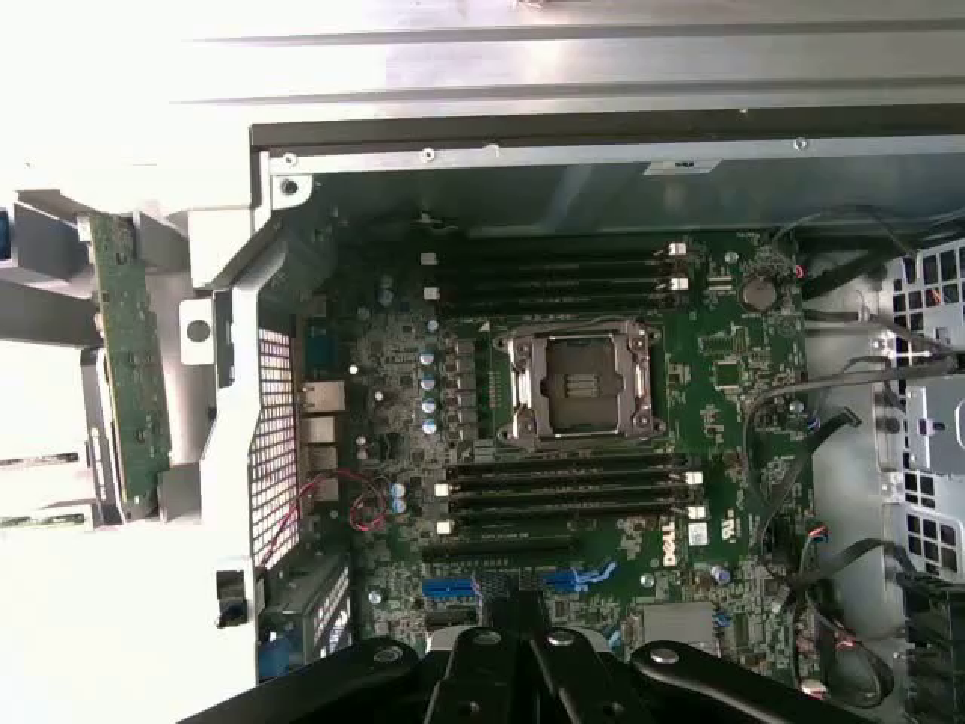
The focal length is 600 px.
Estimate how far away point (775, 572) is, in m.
0.356
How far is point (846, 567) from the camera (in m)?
0.375
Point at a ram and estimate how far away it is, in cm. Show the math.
Location: (127, 362)
Edges: (116, 216), (150, 513)
Size in the image = √((150 − 116)² + (513 − 216)²) = 299 px
Actual size ≈ 16.1 cm
Distance from the camera = focal length × actual size / size in the image = 600 × 16.1 / 299 = 32.3 cm
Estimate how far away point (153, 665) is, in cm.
36.9
